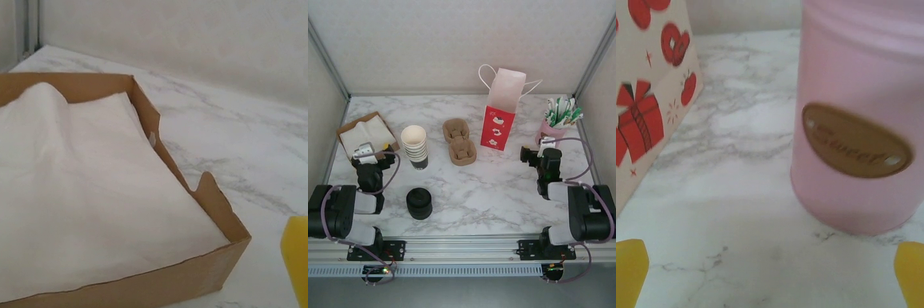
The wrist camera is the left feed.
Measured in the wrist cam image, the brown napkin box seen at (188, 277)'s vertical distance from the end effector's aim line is 8.7 cm down.
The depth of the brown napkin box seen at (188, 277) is 17.8 cm.
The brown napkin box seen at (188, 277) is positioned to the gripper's right.
